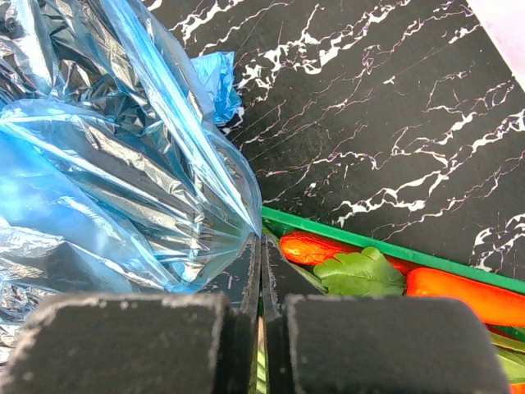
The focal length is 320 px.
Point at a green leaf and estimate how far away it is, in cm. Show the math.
Pixel: (354, 274)
Edges: (313, 271), (398, 271)
Span in pixels = 398 - 313 = 85 px
Actual span: about 8.9 cm
Depth = focal length * actual span / span in pixels = 320 * 8.9 / 85 = 33.5 cm
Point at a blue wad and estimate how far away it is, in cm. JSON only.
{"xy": [128, 196], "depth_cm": 17.5}
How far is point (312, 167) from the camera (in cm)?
40.9
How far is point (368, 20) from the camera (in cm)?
40.6
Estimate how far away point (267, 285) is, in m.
0.088
